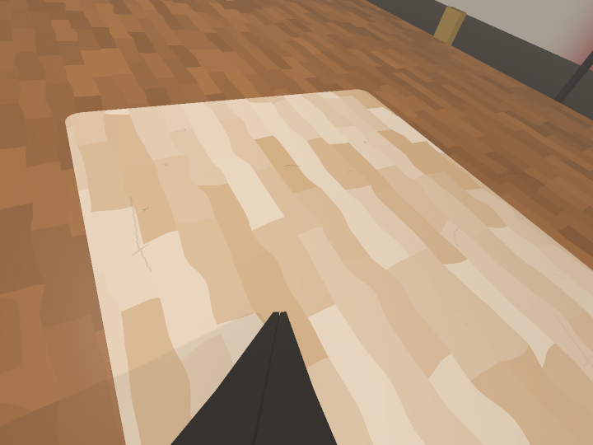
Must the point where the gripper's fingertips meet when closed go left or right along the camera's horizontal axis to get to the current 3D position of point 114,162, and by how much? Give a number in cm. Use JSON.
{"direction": "left", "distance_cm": 11.3}

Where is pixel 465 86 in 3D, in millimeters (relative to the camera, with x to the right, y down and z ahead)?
(231, -185, 436)

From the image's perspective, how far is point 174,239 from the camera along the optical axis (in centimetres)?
17.8

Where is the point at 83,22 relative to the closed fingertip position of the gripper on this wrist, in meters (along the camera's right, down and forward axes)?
(-0.228, -0.268, 0.211)

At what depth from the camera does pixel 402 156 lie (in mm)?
281

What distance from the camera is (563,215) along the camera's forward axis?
0.873ft

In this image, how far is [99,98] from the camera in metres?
0.260

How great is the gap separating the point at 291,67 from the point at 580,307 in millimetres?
343

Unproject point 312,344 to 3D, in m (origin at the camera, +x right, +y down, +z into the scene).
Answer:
(0.008, 0.058, 0.151)

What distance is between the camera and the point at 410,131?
1.038 feet

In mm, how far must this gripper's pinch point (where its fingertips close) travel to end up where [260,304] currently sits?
21

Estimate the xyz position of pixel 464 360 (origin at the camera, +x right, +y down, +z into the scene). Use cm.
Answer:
(8.4, 6.9, 16.0)

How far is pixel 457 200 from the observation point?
0.825 ft

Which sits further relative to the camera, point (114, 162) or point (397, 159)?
point (397, 159)

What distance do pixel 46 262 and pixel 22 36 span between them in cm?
28.6

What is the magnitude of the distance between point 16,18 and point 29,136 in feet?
0.728

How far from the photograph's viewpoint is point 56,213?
0.581 ft

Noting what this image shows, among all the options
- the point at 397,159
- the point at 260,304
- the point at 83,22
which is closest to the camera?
the point at 260,304

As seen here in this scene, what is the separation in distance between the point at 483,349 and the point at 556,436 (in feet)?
0.138

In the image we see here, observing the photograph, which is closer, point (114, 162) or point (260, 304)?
point (260, 304)

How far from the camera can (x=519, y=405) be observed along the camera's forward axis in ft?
0.490

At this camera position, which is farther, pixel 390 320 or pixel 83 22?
pixel 83 22

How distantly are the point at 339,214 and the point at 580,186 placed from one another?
0.848ft

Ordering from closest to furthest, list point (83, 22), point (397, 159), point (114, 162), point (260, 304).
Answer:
point (260, 304) → point (114, 162) → point (397, 159) → point (83, 22)

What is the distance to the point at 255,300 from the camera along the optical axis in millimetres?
162

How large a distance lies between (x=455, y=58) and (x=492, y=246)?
0.427 metres
